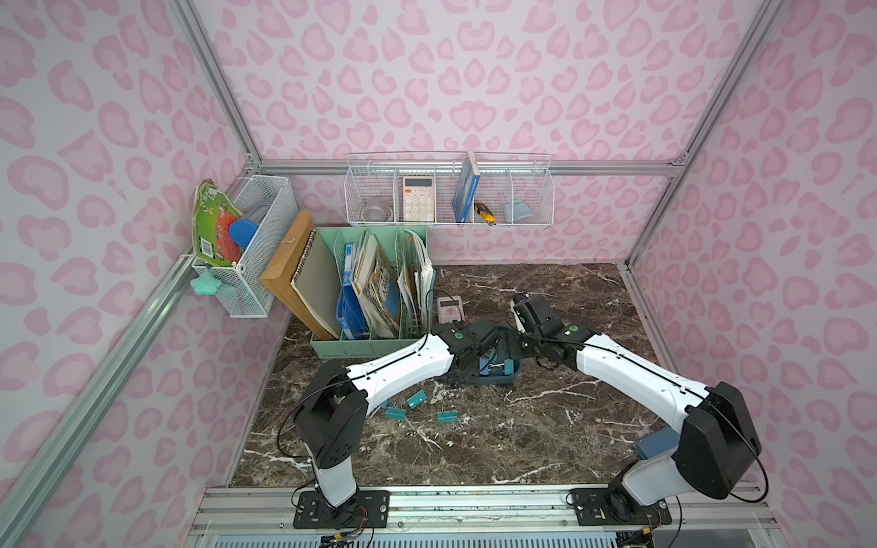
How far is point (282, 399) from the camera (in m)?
0.921
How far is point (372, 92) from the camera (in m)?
0.847
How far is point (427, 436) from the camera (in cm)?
85.0
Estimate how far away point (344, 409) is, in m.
0.449
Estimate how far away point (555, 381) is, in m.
0.943
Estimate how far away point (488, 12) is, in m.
0.732
